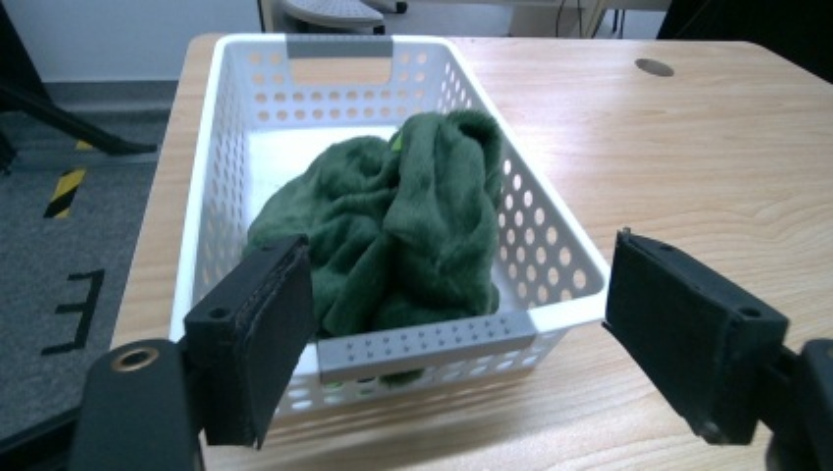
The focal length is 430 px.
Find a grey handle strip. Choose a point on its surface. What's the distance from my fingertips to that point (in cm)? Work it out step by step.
Where the fingertips would meet: pixel (453, 264), depth ≈ 11.4 cm
Grey handle strip: pixel (397, 350), depth ≈ 15.0 cm
Ahead = object depth - fingertip depth = 15.0 - 11.4 = 3.6 cm
Right of the fingertips ≈ -1.6 cm
Down from the fingertips ≈ 3.3 cm
Distance = √(ahead² + right² + down²) = √(3.6² + (-1.6)² + 3.3²) = 5.1 cm
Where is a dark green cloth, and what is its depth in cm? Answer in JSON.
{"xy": [411, 254], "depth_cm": 17.5}
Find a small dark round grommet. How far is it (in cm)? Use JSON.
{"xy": [649, 65], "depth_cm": 54.0}
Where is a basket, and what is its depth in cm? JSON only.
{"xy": [305, 93], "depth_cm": 33.6}
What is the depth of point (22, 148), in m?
1.186
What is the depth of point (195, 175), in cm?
19.7
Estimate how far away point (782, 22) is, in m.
0.958
